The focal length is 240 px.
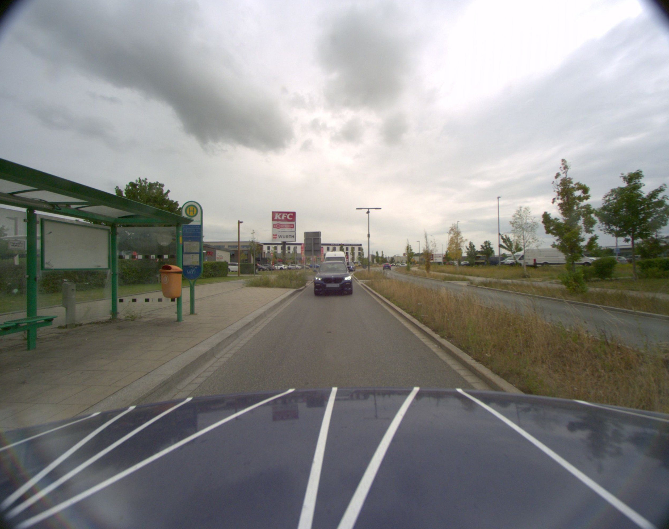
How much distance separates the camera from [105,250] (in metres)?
5.43

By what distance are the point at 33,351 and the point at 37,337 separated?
0.30 metres

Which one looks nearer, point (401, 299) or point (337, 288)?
point (401, 299)

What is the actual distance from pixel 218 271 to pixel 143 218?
20.0 metres

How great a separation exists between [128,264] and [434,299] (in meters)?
9.03

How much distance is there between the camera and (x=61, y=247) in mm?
4566

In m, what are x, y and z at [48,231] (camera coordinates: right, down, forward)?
(-5.12, -0.59, 4.34)

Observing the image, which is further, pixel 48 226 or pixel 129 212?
pixel 48 226

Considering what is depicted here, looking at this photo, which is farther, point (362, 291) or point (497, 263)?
point (497, 263)

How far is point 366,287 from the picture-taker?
15.1m

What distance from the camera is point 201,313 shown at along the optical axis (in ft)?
23.2

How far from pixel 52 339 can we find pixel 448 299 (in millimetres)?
9977

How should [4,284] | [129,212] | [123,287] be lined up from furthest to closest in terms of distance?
[123,287]
[4,284]
[129,212]

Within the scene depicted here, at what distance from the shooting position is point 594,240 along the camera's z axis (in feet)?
33.3

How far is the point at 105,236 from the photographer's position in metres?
5.43

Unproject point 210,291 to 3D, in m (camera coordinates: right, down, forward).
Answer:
(-6.35, 1.38, 12.36)

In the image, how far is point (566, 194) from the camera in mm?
10720

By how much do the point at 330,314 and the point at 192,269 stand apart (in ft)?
52.0

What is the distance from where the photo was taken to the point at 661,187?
1363 centimetres

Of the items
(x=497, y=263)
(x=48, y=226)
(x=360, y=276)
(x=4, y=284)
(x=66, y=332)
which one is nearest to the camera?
(x=48, y=226)

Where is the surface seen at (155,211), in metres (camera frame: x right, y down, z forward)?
(-10.21, -2.99, 13.86)

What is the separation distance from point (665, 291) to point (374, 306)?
14.6 meters

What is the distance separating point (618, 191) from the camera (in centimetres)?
1477
